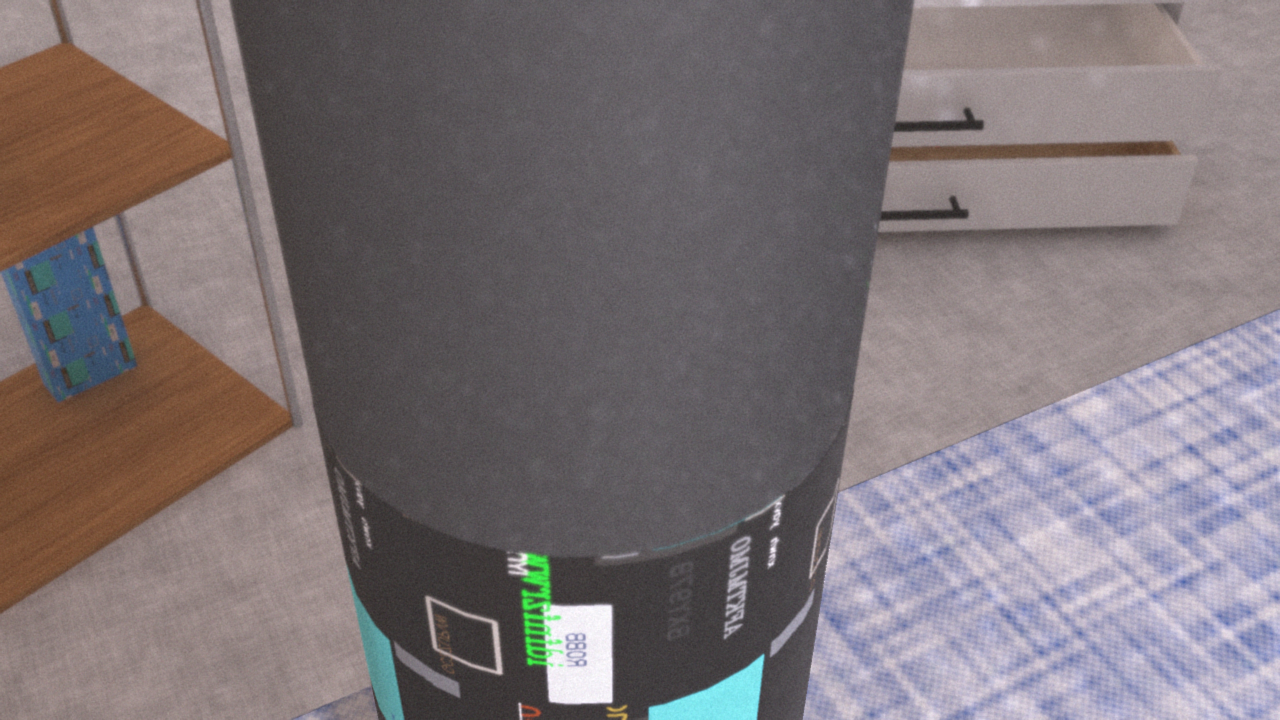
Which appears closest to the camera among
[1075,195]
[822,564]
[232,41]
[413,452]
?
[413,452]

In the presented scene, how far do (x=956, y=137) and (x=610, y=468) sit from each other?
1392 mm

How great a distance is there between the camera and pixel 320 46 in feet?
0.48

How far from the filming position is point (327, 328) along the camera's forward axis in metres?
0.18

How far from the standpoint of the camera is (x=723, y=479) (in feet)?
0.61

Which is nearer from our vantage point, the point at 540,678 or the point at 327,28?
the point at 327,28

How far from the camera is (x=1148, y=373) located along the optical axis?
0.45 metres

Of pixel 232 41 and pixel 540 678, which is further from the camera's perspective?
pixel 232 41

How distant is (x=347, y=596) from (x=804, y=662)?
3.278 feet

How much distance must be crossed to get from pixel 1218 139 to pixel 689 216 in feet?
5.85

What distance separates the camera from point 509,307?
0.528 feet

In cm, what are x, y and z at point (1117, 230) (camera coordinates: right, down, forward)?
(56.3, -15.3, 160.6)

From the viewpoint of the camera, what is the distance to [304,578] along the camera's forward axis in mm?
1208

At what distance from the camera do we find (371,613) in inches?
8.94

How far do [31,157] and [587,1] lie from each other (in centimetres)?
110.8

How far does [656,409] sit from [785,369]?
0.063 feet

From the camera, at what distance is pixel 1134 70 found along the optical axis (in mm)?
1457

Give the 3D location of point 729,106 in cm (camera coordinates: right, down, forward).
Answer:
(1.0, -2.7, 14.7)

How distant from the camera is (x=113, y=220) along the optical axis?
1.60m

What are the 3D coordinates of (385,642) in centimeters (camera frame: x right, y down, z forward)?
(-4.3, 4.7, 22.8)

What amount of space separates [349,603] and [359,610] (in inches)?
38.90

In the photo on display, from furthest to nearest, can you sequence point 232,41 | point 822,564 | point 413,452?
point 232,41, point 822,564, point 413,452

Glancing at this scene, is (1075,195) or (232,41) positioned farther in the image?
(232,41)
